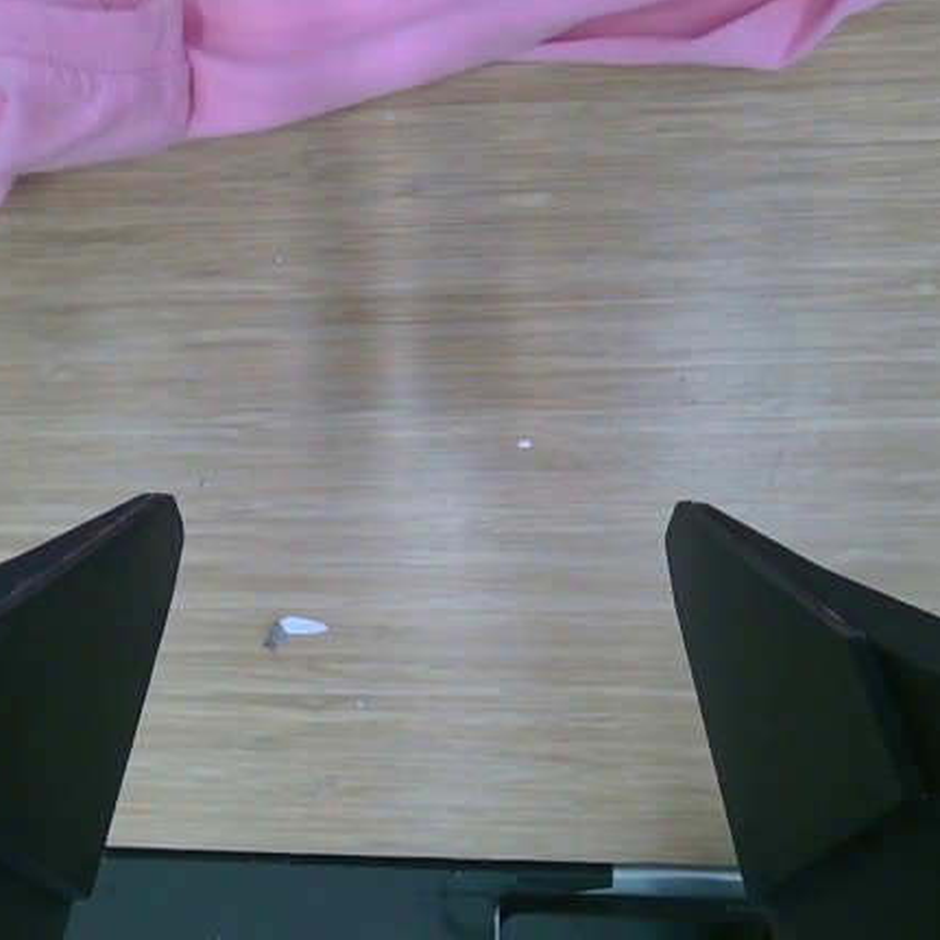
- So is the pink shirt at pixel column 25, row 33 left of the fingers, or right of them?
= left
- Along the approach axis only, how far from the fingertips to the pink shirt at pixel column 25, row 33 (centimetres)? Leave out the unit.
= 14.5
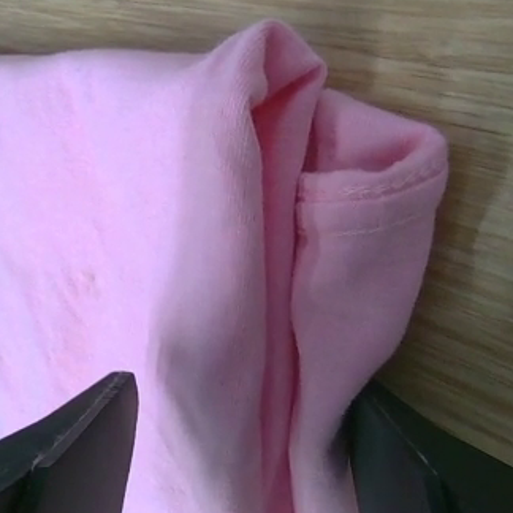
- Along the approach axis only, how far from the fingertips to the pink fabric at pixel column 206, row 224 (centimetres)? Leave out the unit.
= 0.7
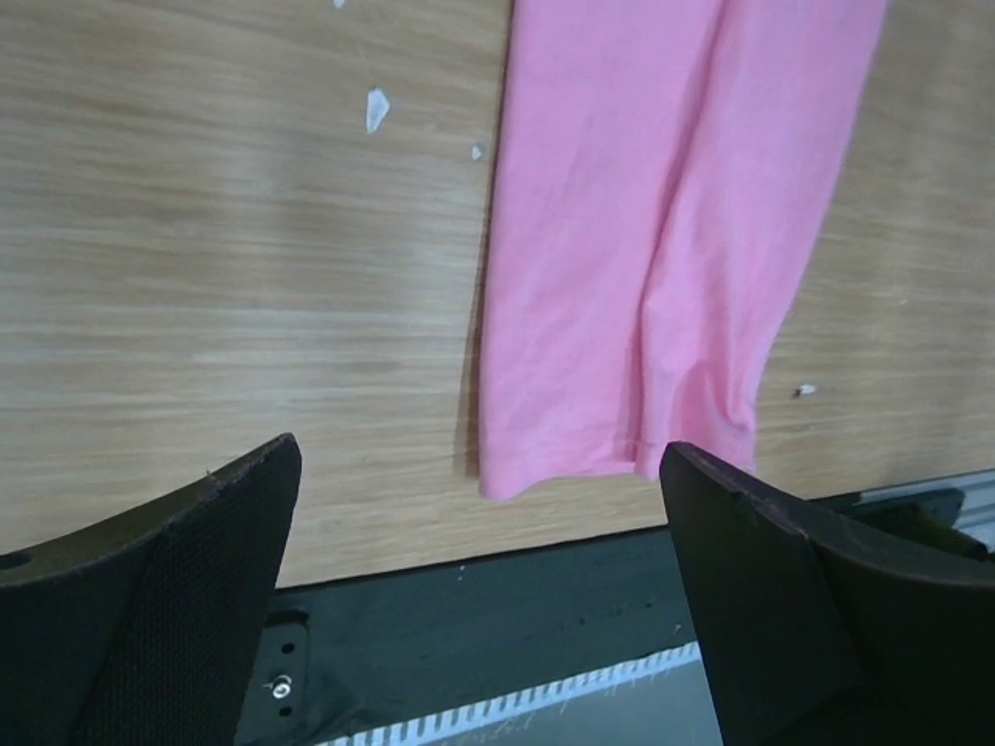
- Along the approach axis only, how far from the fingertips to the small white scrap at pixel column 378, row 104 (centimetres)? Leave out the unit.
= 16.0
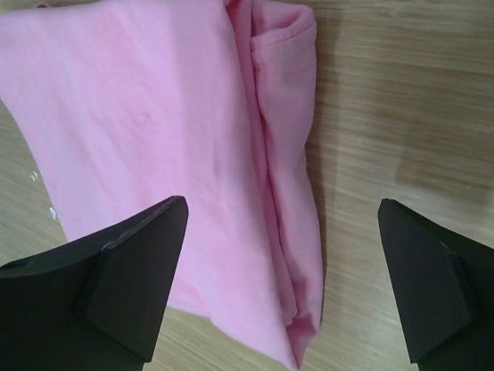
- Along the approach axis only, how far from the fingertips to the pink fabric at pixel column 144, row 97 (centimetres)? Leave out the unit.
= 5.6
